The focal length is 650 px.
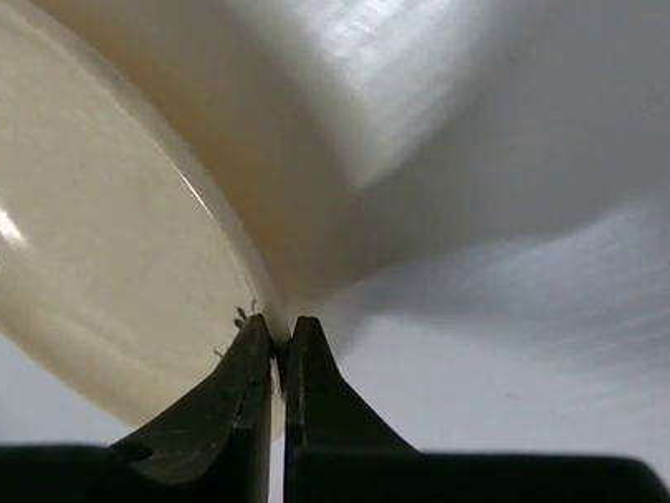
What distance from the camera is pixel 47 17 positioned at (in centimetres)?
12.9

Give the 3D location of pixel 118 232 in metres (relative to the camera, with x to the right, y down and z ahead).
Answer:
(-0.057, -0.005, 0.170)

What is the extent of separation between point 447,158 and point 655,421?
7.2cm

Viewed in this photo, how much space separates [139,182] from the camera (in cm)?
15.2

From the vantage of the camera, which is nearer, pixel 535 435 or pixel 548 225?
pixel 548 225

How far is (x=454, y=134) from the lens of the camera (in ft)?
0.364

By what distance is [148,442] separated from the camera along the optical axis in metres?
0.076

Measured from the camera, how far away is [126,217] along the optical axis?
6.46 inches

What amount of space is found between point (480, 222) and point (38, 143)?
11.1 centimetres

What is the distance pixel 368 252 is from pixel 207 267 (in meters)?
0.045

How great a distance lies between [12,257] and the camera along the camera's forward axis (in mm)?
203

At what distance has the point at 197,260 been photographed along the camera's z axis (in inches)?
6.34

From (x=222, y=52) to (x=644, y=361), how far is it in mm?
99

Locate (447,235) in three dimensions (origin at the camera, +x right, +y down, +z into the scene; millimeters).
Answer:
(22, -3, 126)

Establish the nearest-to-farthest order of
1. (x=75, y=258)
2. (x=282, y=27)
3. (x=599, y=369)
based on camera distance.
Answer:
(x=282, y=27)
(x=599, y=369)
(x=75, y=258)

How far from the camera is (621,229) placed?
109 mm

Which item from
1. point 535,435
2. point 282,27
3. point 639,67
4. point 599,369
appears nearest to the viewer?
point 639,67

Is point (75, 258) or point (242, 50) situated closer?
point (242, 50)

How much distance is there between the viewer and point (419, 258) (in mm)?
134

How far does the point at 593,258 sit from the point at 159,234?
10.1 centimetres

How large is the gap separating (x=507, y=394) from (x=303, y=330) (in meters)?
0.054

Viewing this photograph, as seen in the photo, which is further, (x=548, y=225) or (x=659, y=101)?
(x=548, y=225)

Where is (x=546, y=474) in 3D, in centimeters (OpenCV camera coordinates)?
(1.1, 1.1, 3.3)
